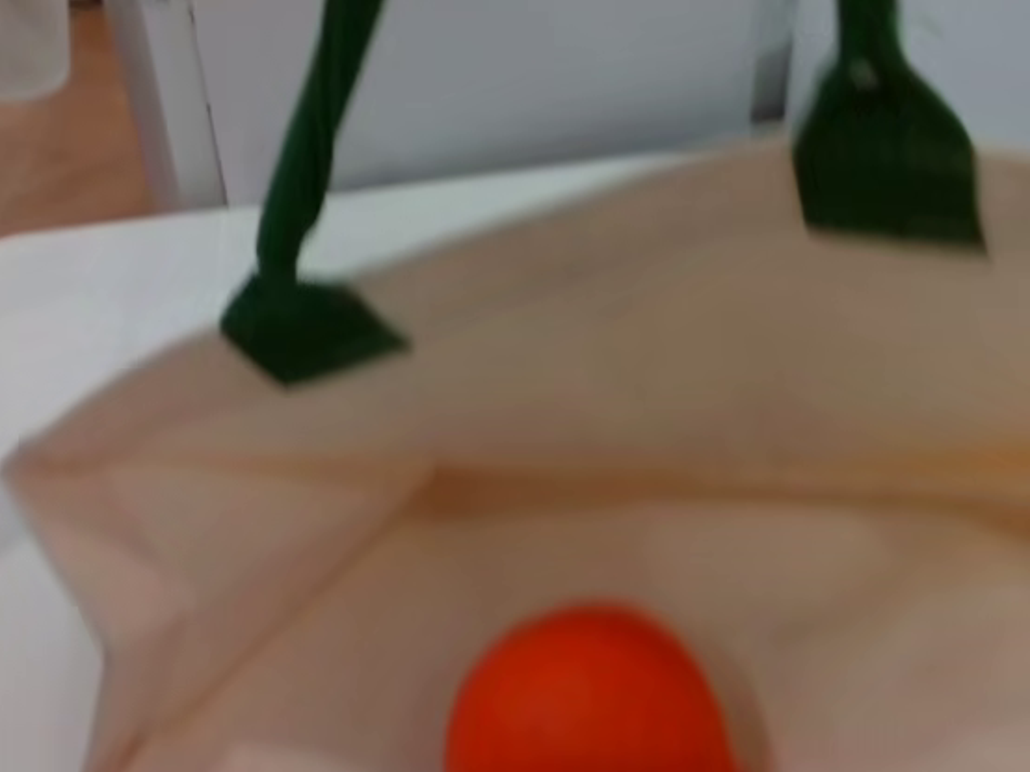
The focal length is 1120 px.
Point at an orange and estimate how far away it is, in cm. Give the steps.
Pixel: (588, 705)
Edges: (458, 694), (714, 694)
Apparent size = 714 - 458 = 256 px
Physical size ~ 7.7 cm
Distance = focal length * physical size / apparent size = 1120 * 7.7 / 256 = 33.7 cm
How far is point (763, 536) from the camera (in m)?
0.452
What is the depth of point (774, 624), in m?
0.414
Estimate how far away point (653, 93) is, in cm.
80.5
